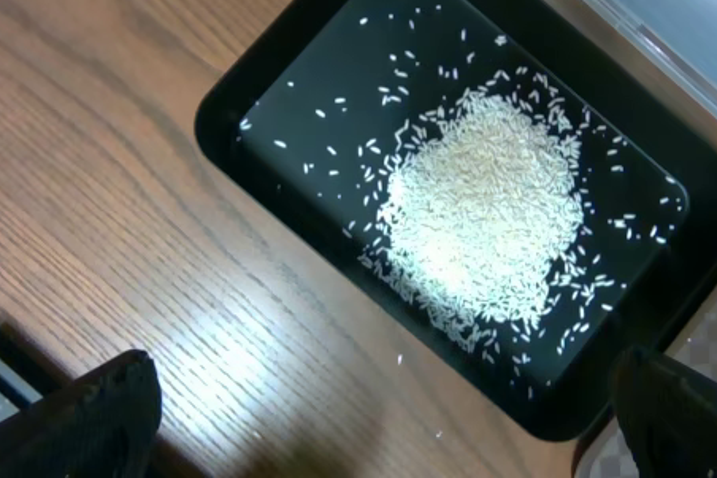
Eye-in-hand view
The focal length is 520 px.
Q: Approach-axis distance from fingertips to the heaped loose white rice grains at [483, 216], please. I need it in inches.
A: The along-axis distance from the fingertips to the heaped loose white rice grains at [483, 216] works out to 8.0 inches.
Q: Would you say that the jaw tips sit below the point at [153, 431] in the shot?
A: No.
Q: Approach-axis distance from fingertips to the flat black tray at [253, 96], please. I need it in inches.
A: The along-axis distance from the fingertips to the flat black tray at [253, 96] works out to 9.1 inches.
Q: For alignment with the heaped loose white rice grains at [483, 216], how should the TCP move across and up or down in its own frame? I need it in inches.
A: In the gripper frame, pointing the fingers straight at the heaped loose white rice grains at [483, 216] calls for a shift of 2.4 inches to the right and 3.1 inches down.
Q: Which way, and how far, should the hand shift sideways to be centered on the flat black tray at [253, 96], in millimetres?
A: The arm's lateral step to align the jaws with the flat black tray at [253, 96] is 77 millimetres to the left.
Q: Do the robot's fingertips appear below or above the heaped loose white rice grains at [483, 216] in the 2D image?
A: In the 2D image, the robot's fingertips are below the heaped loose white rice grains at [483, 216].
